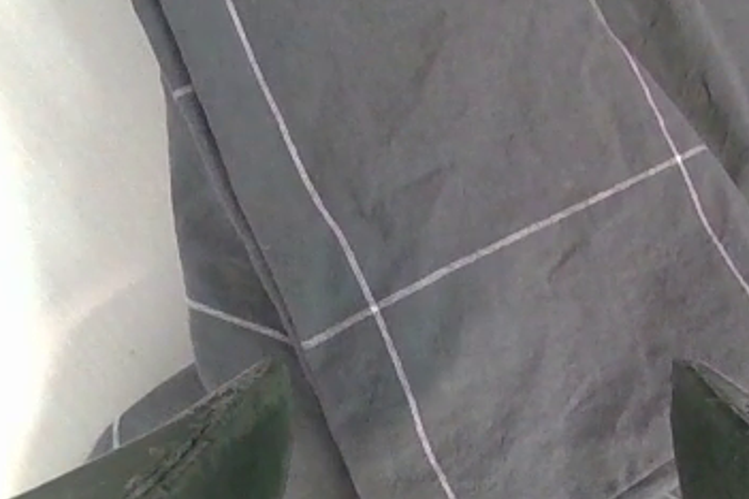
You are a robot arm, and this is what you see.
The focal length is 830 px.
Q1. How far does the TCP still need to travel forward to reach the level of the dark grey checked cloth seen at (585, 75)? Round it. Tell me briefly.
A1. 9 centimeters along the approach axis.

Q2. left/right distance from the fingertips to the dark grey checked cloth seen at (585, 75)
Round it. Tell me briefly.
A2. Close to 3 centimeters right.

